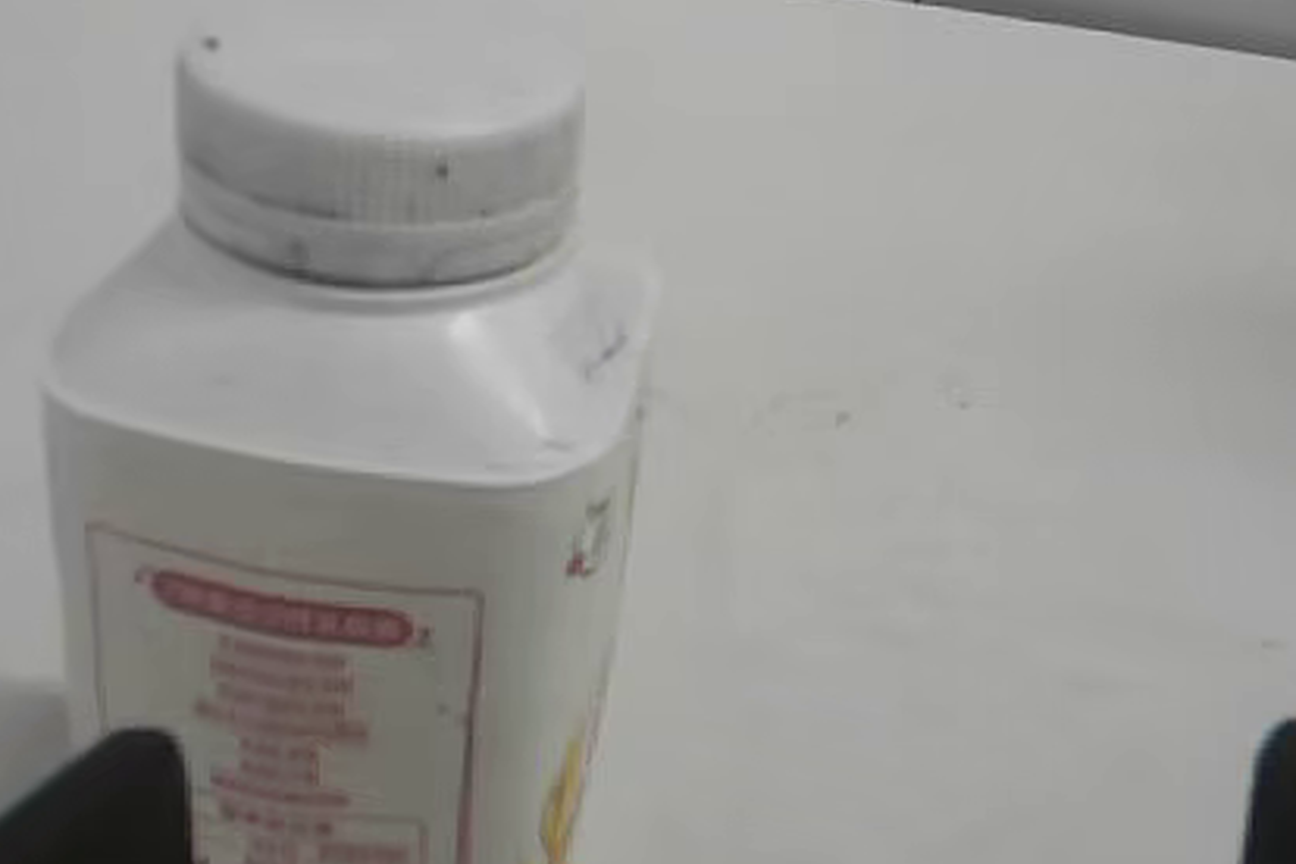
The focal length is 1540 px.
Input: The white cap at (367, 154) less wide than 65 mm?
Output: Yes
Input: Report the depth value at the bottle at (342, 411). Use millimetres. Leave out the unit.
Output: 144
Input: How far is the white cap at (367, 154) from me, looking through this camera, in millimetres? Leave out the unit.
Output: 140
